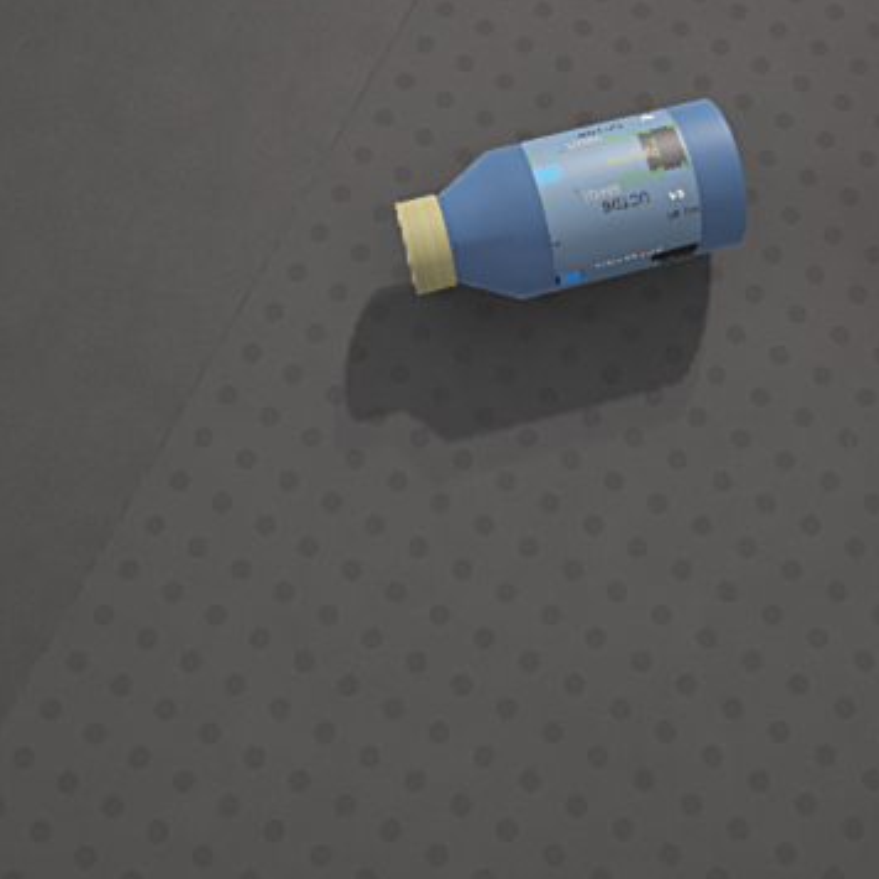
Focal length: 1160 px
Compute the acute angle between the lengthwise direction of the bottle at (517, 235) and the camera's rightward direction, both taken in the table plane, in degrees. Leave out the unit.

14

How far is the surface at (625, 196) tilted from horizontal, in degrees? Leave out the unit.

18

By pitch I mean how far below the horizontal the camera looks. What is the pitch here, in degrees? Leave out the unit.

82

